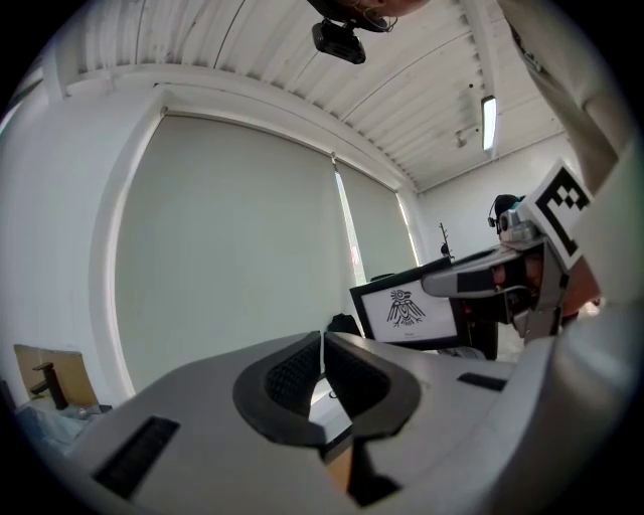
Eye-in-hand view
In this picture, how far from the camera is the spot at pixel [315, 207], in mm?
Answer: 1351 mm
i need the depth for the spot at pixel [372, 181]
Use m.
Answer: 2.272 m
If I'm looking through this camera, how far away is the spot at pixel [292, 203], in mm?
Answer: 1200 mm
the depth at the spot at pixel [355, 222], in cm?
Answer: 167.2 cm
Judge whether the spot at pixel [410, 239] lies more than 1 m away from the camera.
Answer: yes
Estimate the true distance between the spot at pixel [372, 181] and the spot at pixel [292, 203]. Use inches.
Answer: 67.8 in
